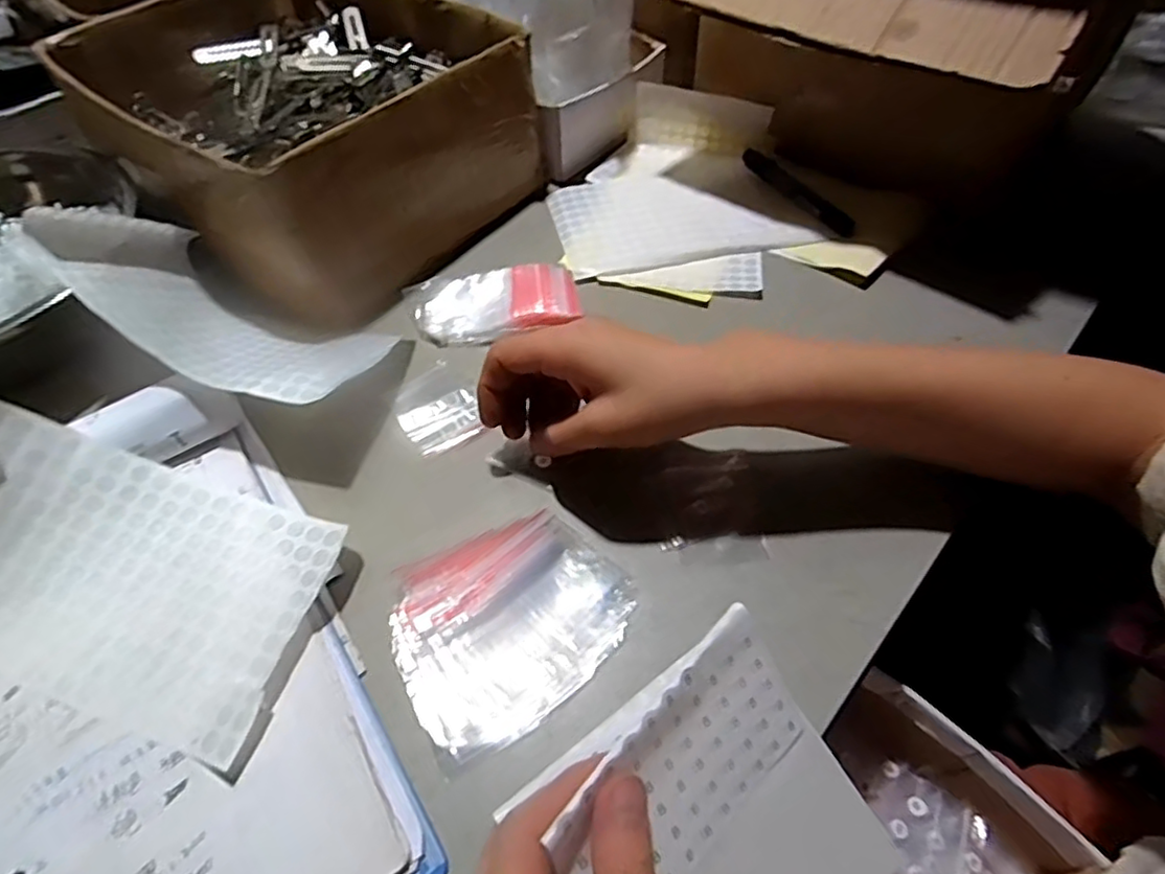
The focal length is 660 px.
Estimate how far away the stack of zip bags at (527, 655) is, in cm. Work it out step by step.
Edges: (402, 684), (629, 578)
True size across the line of sight: about 12.9 cm
Apparent size = sqrt((629 - 402)^2 + (684 - 578)^2) = 251 px
Depth = focal length * true size / apparent size = 660 * 12.9 / 251 = 33.9 cm
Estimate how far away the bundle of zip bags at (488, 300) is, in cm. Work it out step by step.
Edges: (415, 321), (577, 290)
True size across the line of sight: about 12.1 cm
Apparent size = sqrt((577 - 415)^2 + (321 - 290)^2) = 165 px
Depth = focal length * true size / apparent size = 660 * 12.1 / 165 = 48.4 cm
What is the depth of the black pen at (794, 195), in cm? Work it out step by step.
Edges: (743, 151), (853, 235)
True size across the line of sight: about 12.0 cm
Apparent size = sqrt((853 - 743)^2 + (235 - 151)^2) = 138 px
Depth = focal length * true size / apparent size = 660 * 12.0 / 138 = 57.4 cm
